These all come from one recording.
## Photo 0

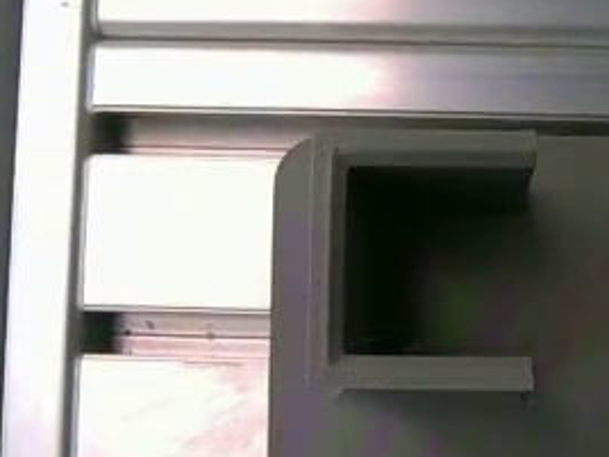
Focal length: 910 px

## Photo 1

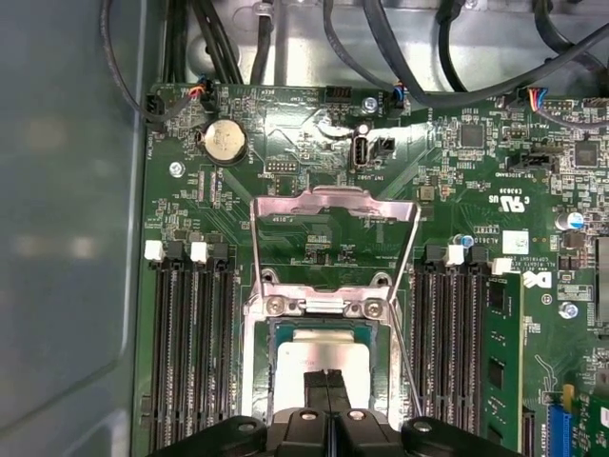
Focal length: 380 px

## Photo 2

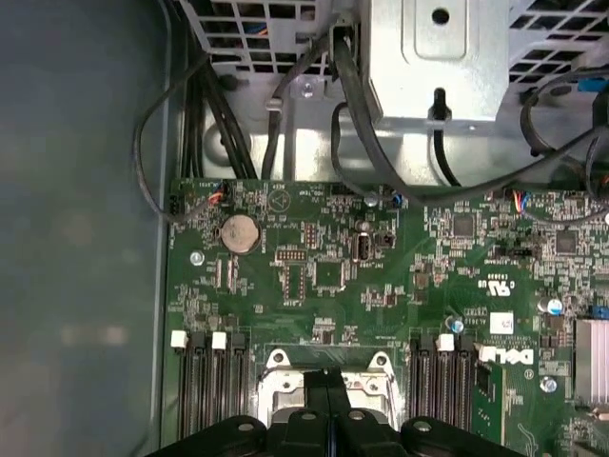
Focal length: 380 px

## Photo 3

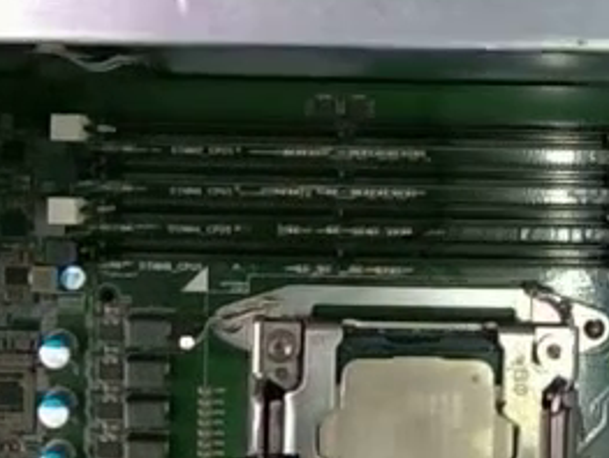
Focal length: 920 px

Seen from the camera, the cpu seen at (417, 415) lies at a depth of 23.9 centimetres.
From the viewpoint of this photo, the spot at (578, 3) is 9.1 centimetres away.
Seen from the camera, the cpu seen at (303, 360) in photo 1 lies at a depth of 17.4 centimetres.
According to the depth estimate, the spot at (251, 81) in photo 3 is 23.6 centimetres from the camera.
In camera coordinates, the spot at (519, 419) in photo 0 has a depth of 16.2 centimetres.
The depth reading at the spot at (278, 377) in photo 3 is 24.0 centimetres.
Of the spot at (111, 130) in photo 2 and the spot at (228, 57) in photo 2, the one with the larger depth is the spot at (228, 57) in photo 2.
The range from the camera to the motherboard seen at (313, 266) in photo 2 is 20.7 centimetres.
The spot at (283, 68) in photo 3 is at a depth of 23.3 centimetres.
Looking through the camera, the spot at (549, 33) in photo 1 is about 17.8 centimetres away.
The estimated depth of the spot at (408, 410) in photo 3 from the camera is 23.9 centimetres.
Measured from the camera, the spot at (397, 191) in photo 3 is 24.1 centimetres away.
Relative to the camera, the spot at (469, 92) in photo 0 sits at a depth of 18.0 centimetres.
